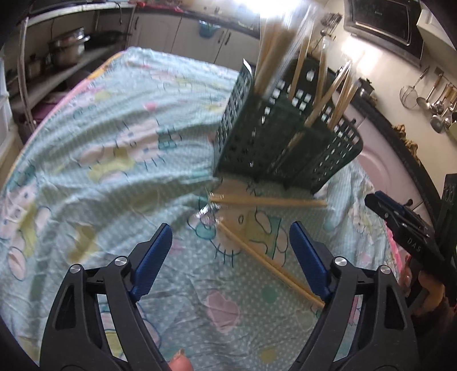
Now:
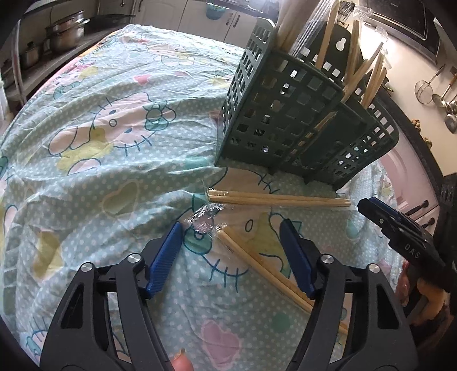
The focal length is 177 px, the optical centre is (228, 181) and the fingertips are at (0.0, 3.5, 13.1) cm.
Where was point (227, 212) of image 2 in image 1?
[224, 209]
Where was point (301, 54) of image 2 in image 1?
[277, 86]
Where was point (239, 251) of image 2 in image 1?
[234, 238]
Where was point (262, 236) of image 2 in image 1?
[251, 227]
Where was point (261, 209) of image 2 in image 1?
[249, 208]
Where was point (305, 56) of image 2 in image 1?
[281, 87]
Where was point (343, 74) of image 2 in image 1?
[313, 99]
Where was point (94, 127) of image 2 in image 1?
[118, 147]
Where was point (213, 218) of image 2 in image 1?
[214, 214]
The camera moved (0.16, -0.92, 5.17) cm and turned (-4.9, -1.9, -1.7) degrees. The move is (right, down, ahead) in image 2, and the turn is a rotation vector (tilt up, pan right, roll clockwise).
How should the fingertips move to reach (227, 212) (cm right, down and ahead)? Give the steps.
Same point in image 1: (224, 209)
Lens distortion: small
With the camera's turn undone = (224, 209) rotated by (4.9, 1.9, 1.7) degrees = (229, 194)
Disparity in y = 194 - 212 = -18 px
Pixels from centre = 194 - 181 = 13 px
Depth = (focal length × move down - pixels from centre × move ahead) / disparity = (177 × (-0.92) - 13 × 5.17) / (-18) = (-162.84 - 67.21) / (-18) = -230.05 / (-18) = 12.8 cm
Right of the camera = (x - centre x) × depth / focal length = (227 - 228) × 12.8 / 177 = -0.1 cm
Down from the camera = (y - centre y) × depth / focal length = (212 - 181) × 12.8 / 177 = 2.2 cm
Offset = (right, down, depth) - fingertips = (-0.1, 2.2, 12.8) - (0.0, 3.5, 13.1) = (-0.1, -1.3, -0.3) cm
Would closing now pinch that exact spot? maybe
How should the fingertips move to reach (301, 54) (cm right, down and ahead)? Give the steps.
Same point in image 1: (277, 86)
Lens distortion: too large to triangulate
Depth ≈ 12.7 cm
Right of the camera ≈ 7.1 cm
Down from the camera ≈ -12.4 cm
Offset = (right, down, depth) - fingertips = (7.1, -12.4, 12.7) - (0.0, 3.5, 13.1) = (7.1, -15.9, -0.4) cm
Would closing now pinch that exact spot? no
